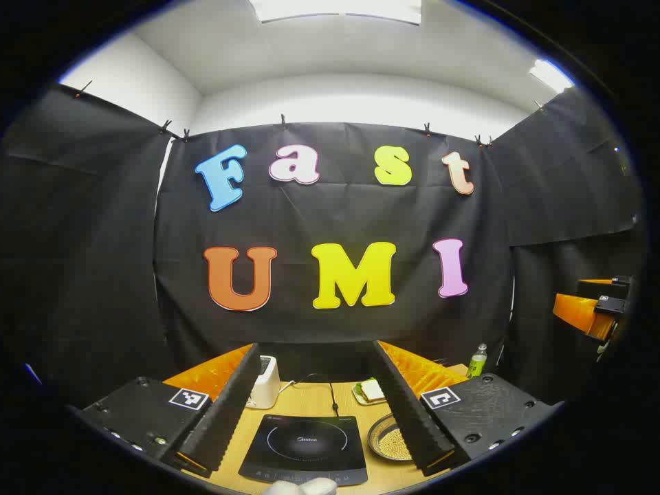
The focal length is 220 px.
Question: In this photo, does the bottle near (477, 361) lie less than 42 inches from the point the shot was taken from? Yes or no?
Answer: Yes

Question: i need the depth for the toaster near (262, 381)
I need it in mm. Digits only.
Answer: 488

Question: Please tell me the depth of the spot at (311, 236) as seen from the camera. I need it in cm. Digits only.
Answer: 85.5

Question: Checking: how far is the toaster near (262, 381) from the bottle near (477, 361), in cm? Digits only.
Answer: 68.7

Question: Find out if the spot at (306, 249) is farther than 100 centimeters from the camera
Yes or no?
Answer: No

